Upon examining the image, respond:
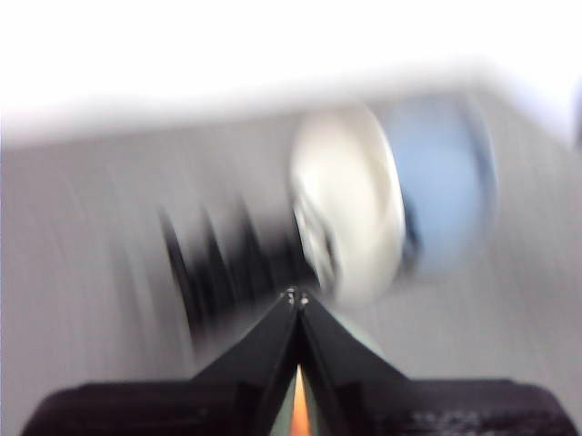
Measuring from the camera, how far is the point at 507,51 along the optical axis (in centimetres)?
108.3

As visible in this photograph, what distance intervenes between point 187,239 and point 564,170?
72.9cm

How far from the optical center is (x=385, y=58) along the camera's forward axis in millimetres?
1006

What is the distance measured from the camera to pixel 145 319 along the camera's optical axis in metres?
0.513

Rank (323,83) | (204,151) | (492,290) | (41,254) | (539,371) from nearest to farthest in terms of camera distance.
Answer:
1. (539,371)
2. (41,254)
3. (492,290)
4. (204,151)
5. (323,83)

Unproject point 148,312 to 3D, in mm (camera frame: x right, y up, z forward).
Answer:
(-187, -117, 519)

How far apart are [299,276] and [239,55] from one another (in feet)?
1.615

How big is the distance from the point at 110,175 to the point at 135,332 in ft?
0.978

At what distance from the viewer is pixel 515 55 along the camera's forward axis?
1081 millimetres

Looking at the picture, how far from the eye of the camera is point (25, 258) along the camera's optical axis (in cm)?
55.3

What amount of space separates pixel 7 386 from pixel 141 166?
379mm

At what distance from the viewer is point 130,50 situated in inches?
28.34

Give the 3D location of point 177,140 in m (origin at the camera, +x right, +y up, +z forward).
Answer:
(-0.219, 0.144, 0.757)

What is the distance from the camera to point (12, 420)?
1.364ft

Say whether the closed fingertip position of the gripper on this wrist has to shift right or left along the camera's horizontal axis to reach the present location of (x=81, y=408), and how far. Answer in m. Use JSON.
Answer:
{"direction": "left", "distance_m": 0.028}

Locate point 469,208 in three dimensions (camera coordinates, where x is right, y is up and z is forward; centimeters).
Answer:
(23.4, 1.4, 56.4)

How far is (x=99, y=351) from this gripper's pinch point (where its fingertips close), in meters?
0.432

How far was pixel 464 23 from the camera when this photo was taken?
103.6cm

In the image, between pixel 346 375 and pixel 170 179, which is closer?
pixel 346 375

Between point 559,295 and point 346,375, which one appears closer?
point 346,375

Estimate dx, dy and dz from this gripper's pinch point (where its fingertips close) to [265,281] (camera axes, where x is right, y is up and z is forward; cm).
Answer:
(-4.3, -5.5, 40.8)

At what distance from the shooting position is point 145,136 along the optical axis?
752mm

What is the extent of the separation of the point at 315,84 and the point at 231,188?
1.199 feet

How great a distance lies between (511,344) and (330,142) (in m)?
0.362

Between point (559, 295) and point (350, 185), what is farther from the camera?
point (559, 295)

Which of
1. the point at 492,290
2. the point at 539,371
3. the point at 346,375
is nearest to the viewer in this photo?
the point at 346,375

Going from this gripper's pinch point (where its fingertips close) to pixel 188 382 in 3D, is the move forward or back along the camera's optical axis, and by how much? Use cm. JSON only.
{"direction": "back", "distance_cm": 7.5}
